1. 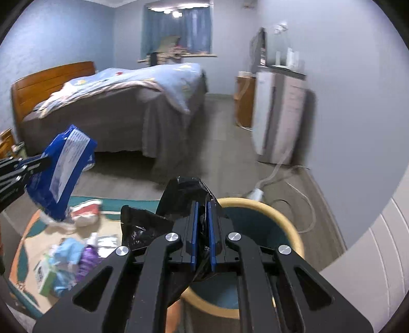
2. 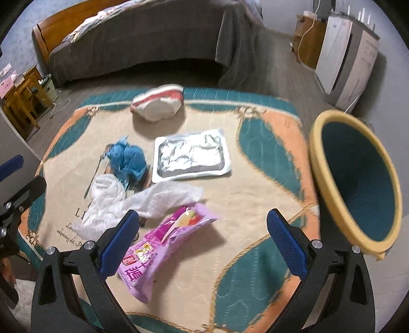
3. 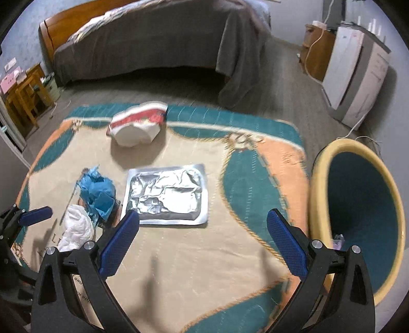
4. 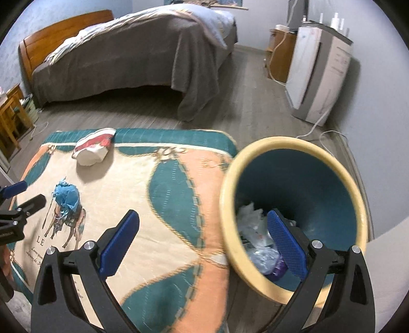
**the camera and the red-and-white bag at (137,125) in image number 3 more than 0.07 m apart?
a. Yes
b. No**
a.

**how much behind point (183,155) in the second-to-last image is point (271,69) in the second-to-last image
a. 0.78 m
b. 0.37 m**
a.

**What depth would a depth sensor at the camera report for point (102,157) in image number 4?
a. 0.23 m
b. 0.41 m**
a.

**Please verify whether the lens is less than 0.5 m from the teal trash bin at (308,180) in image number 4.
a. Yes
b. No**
a.

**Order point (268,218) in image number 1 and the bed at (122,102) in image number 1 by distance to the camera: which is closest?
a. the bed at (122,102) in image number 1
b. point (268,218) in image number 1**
b.

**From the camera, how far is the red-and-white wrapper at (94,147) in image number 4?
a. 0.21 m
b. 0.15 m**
a.

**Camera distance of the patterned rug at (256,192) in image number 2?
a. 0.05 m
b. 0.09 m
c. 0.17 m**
c.

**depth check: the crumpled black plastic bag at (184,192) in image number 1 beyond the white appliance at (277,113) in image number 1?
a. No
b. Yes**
a.

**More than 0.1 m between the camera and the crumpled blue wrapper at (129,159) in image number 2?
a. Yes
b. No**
a.

